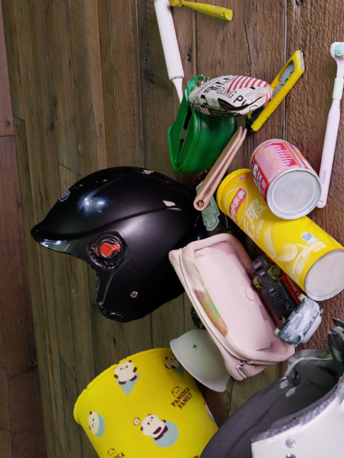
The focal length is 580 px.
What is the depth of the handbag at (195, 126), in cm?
89.9
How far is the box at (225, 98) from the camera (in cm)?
76.9
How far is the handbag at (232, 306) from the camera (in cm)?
72.9
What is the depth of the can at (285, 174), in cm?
69.3
